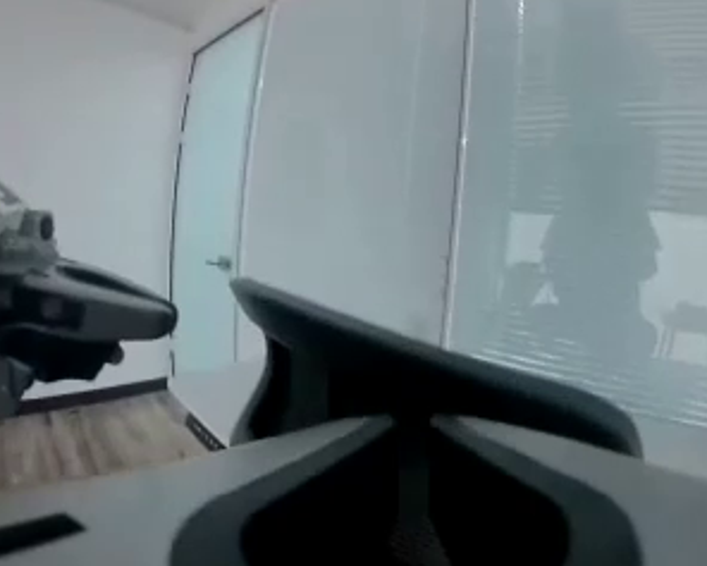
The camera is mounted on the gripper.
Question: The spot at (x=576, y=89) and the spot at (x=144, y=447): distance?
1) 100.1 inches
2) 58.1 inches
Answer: 1)

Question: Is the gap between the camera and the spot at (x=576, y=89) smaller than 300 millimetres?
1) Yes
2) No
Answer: 2)

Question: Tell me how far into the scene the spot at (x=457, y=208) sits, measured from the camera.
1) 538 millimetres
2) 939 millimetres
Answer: 2)

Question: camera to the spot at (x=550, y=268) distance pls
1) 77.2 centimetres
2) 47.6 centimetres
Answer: 1)

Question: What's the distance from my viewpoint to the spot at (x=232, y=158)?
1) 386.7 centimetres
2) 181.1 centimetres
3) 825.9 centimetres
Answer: 2)

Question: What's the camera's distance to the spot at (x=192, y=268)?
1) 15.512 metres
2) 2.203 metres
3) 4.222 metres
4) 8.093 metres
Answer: 2)

